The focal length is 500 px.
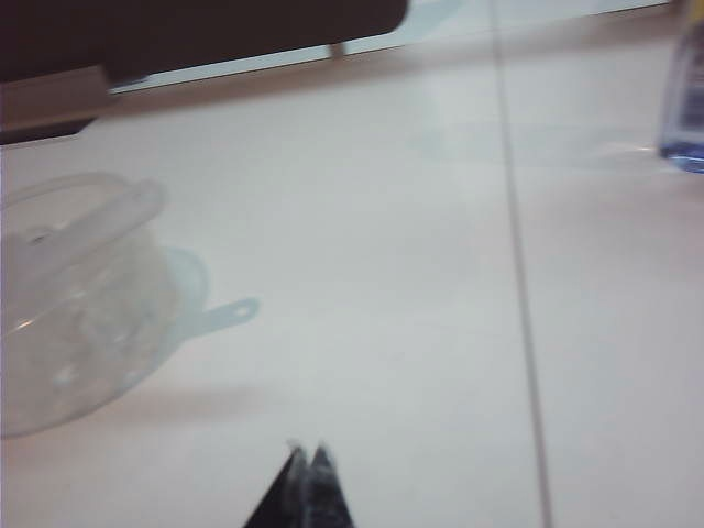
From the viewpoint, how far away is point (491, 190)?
35.7 centimetres

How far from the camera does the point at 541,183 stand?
35.1cm

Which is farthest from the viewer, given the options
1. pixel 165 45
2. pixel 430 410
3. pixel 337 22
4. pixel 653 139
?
pixel 165 45

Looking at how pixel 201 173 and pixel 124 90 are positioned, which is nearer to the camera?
pixel 201 173

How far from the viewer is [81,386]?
0.27m

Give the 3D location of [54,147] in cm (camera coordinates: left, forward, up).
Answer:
(37.3, 61.7, 14.1)

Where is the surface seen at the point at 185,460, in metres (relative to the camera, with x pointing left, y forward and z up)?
(0.081, 0.236, -0.093)

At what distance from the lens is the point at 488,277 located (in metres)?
0.29

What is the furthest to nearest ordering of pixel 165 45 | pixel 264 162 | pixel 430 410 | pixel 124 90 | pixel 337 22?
pixel 124 90 > pixel 165 45 > pixel 337 22 > pixel 264 162 > pixel 430 410

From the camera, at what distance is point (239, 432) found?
9.51 inches

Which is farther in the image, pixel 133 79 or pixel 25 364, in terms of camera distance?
pixel 133 79

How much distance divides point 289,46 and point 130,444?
548 millimetres

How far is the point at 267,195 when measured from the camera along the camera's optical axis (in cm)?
41.7

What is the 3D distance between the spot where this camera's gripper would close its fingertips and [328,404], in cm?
15.1

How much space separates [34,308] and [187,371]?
8.1cm

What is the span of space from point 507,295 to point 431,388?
0.240 ft

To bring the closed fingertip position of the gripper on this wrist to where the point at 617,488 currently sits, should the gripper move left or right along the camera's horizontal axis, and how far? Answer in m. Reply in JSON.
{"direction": "right", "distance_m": 0.106}

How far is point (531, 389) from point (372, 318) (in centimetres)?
9.3

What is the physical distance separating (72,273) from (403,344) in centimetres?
17.1

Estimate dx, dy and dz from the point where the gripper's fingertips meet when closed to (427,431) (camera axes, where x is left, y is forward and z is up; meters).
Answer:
(-0.039, 0.126, -0.038)

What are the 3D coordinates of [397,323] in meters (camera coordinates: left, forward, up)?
(-0.022, 0.275, -0.034)

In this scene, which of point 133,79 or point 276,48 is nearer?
point 276,48

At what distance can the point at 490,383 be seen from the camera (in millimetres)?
234

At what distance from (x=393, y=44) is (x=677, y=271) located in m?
0.51

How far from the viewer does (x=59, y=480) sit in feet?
0.79

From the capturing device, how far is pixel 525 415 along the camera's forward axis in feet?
0.72

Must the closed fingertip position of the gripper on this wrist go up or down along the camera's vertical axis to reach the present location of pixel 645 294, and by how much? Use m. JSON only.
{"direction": "up", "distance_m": 0.021}
